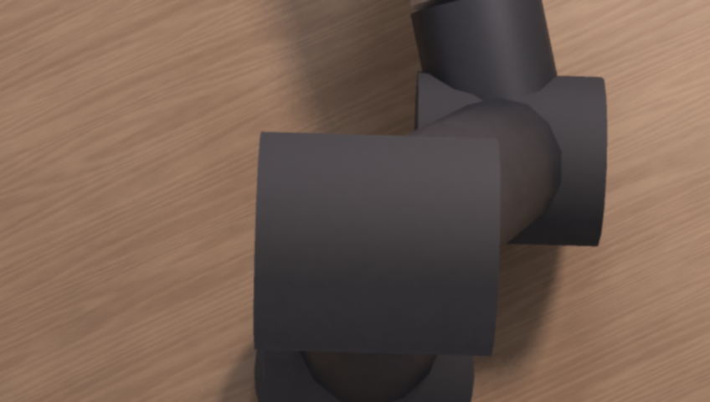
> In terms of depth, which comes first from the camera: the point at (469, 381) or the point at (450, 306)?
the point at (450, 306)
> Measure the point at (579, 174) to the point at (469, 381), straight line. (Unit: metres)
approximately 0.15 metres
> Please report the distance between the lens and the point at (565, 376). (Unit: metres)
approximately 1.35 metres
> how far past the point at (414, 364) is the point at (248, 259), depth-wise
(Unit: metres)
approximately 0.26 metres
